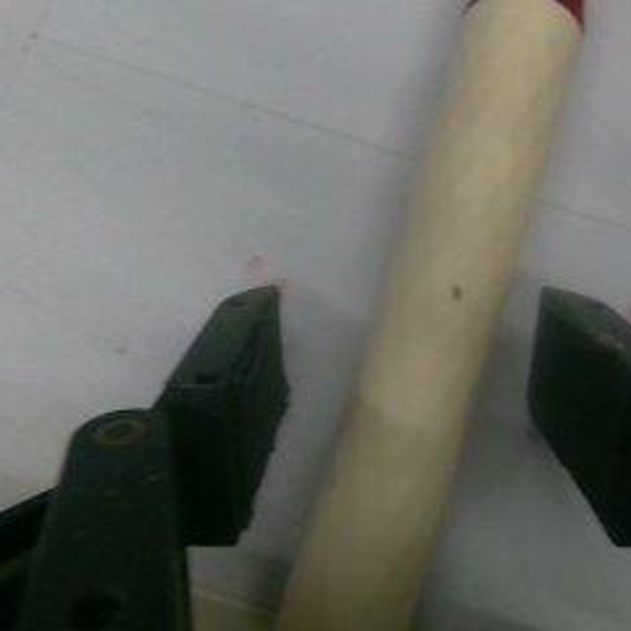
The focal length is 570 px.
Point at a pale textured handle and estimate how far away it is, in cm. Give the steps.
Position in the image: (361, 566)
Edges: (382, 305), (489, 338)
Span in pixels = sqrt((489 - 382)^2 + (338 - 305)^2) = 112 px
Real span ≈ 1.7 cm
Depth = focal length * real span / span in pixels = 570 * 1.7 / 112 = 8.7 cm
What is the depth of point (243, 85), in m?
0.121
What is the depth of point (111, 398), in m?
0.107
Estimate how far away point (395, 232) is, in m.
0.117
